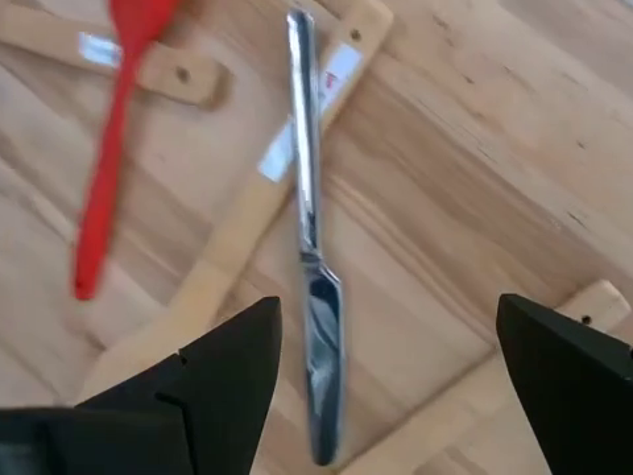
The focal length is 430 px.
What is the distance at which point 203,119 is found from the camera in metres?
0.227

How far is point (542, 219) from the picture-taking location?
0.176 m

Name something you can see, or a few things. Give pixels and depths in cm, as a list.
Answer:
- silvery metal utensil (311, 265): 20.8 cm

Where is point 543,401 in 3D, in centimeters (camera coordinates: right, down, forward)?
(4.6, 3.3, 8.2)

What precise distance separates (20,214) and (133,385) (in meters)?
0.255

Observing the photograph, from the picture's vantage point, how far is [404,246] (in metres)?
0.195

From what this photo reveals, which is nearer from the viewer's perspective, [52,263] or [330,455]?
[330,455]

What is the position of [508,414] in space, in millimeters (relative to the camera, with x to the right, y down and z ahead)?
(86, 79, 184)

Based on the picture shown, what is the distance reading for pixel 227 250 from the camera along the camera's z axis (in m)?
0.220

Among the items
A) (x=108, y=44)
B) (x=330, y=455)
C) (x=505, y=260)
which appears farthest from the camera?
(x=108, y=44)

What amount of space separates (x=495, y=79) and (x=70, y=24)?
0.738 ft

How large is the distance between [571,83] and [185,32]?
186mm

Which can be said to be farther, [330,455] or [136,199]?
[136,199]

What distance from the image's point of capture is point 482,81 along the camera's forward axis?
0.181 m

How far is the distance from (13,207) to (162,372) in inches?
10.14

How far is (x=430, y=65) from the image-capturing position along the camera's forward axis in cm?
18.8

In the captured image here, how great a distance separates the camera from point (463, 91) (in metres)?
0.184

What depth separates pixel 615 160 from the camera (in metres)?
0.166
